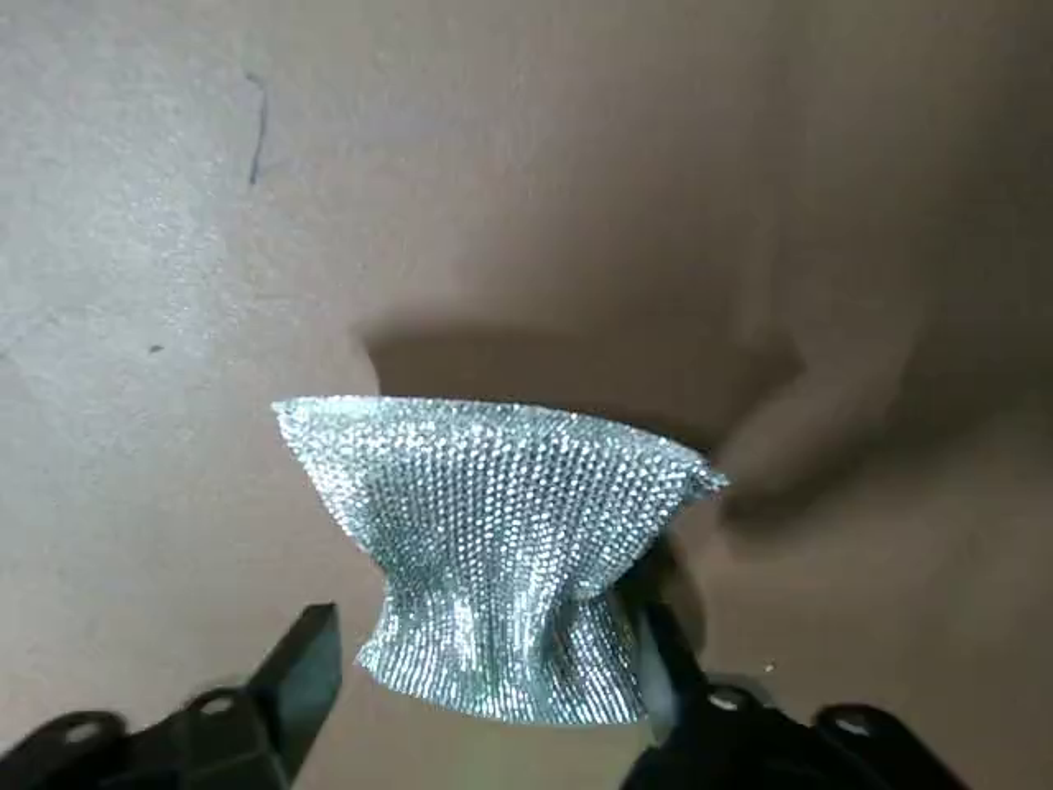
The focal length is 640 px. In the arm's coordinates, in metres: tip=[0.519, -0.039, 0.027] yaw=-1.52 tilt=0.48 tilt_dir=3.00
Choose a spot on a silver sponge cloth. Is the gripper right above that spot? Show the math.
Silver sponge cloth: at (500, 550)
Where the gripper would land: (495, 609)
Offset right in the picture ≈ 0.002 m
Offset up in the picture ≈ 0.021 m
Picture right, in the arm's axes = (cos(yaw), sin(yaw)) = (cos(-1.52), sin(-1.52)) = (0.051, -0.999)
Picture up, in the arm's axes = (-sin(yaw), cos(yaw)) = (0.999, 0.051)
Move = offset right × picture right + offset up × picture up = 0.002 × (0.051, -0.999) + 0.021 × (0.999, 0.051) = (0.021, -0.001) m
Goal = tip + move = (0.519, -0.039) + (0.021, -0.001) = (0.540, -0.040) m
Length of the move = √(0.021² + (-0.001)²) = 0.021 m
Lined up (within 0.02 m)? 0.021 ≥ 0.02, so no
